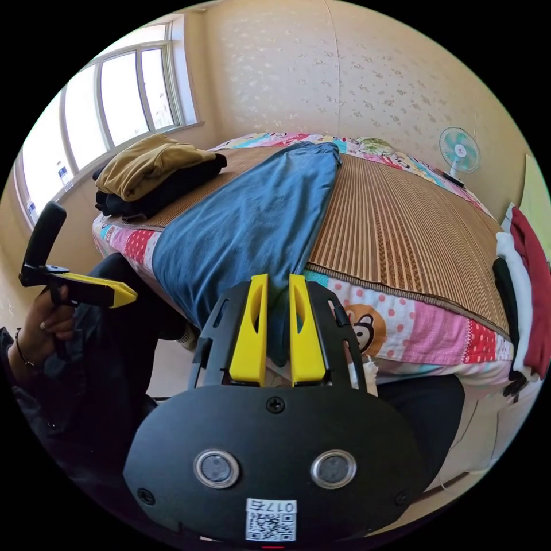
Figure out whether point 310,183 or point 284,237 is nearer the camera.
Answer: point 284,237
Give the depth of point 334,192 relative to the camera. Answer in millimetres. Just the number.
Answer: 335
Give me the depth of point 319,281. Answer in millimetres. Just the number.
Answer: 185
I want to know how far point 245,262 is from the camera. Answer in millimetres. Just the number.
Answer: 196
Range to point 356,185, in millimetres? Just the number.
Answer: 378
